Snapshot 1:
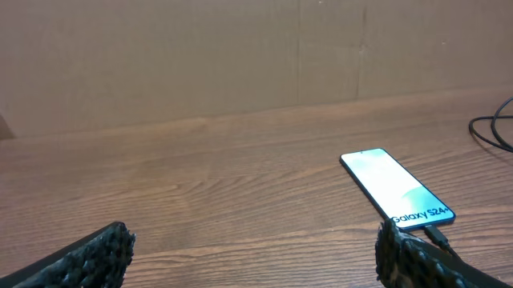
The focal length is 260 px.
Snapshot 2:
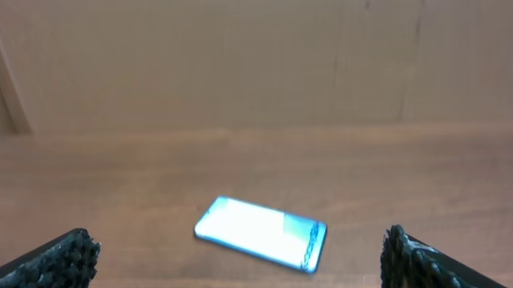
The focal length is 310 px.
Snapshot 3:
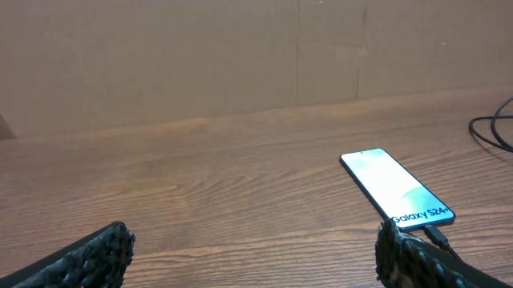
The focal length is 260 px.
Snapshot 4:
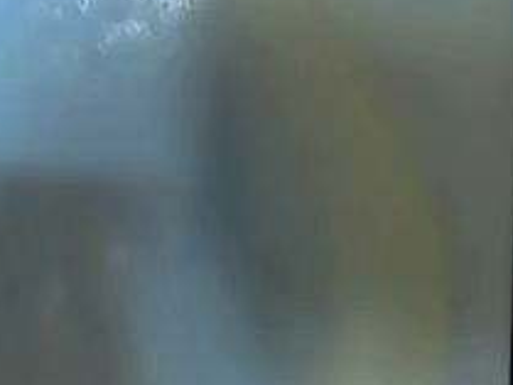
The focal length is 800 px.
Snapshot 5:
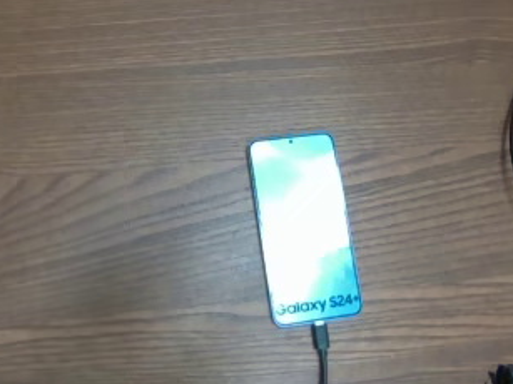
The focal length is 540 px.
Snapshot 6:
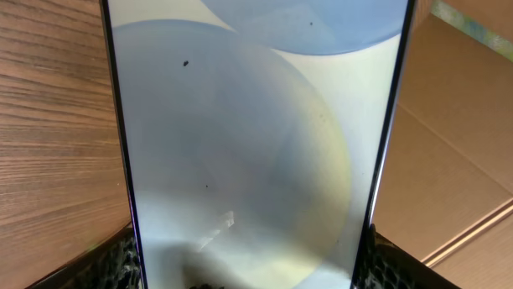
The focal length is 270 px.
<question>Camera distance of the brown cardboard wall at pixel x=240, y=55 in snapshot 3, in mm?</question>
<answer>567 mm.</answer>
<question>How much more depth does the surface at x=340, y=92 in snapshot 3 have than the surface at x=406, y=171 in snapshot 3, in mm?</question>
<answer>258 mm.</answer>
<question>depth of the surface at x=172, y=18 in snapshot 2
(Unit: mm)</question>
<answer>556 mm.</answer>
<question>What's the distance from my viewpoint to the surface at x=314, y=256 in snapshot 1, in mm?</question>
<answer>274 mm.</answer>
